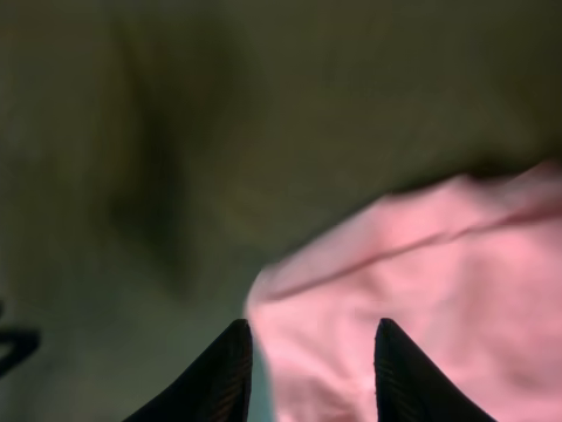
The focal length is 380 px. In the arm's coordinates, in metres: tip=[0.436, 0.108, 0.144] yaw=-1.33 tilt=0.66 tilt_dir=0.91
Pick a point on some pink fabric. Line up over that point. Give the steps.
Pink fabric: pixel (516, 269)
Where the gripper would land: (426, 283)
Gap right in the picture ~ 0.050 m
Gap up in the picture ~ 0.010 m
Picture right, in the arm's axes = (cos(yaw), sin(yaw)) = (cos(-1.33), sin(-1.33)) = (0.238, -0.971)
Picture up, in the arm's axes = (-sin(yaw), cos(yaw)) = (0.971, 0.238)
Move = gap right * picture right + gap up * picture up = 0.050 * (0.238, -0.971) + 0.010 * (0.971, 0.238) = (0.022, -0.046) m
New position = tip + move = (0.436, 0.108) + (0.022, -0.046) = (0.458, 0.062) m
Length of the move = sqrt(0.022**2 + (-0.046)**2) = 0.051 m
Lined up before moving (within 0.02 m)? 0.051 >= 0.02, so no
